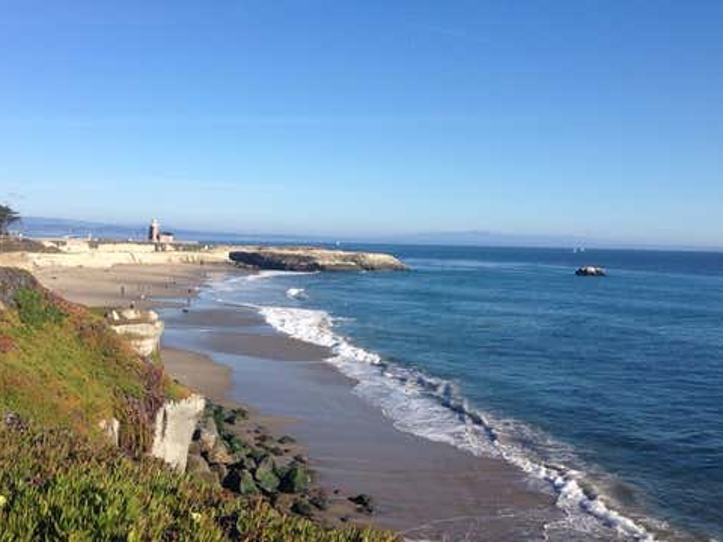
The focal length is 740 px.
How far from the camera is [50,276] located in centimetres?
7082

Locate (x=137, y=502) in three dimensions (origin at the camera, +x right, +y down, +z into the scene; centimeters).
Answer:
(-216, 223, 709)

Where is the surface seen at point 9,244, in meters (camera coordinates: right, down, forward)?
(-36.96, -2.76, 76.81)

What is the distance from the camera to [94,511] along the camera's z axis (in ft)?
22.1

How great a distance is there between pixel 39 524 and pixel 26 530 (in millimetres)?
179

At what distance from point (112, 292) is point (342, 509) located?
1969 inches

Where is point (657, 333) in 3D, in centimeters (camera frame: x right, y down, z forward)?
(1994, 422, 5100)

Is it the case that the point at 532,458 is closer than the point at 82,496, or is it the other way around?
the point at 82,496

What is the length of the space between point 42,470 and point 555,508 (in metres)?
13.3

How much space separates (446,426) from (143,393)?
418 inches

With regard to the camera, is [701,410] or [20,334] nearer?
[20,334]

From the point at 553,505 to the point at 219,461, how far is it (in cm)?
851

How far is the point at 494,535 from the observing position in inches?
637

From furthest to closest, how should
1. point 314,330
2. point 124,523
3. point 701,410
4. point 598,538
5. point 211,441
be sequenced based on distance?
1. point 314,330
2. point 701,410
3. point 211,441
4. point 598,538
5. point 124,523

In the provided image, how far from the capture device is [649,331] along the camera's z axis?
51.8m

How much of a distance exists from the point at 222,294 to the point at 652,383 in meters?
46.1

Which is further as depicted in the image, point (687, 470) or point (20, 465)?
point (687, 470)

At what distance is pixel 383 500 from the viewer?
18.1 meters

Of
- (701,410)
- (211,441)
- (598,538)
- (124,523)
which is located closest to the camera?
(124,523)

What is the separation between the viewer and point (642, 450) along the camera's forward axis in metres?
22.8

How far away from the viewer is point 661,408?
1117 inches

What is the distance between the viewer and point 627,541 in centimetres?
1599

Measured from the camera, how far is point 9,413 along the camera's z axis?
1175 cm
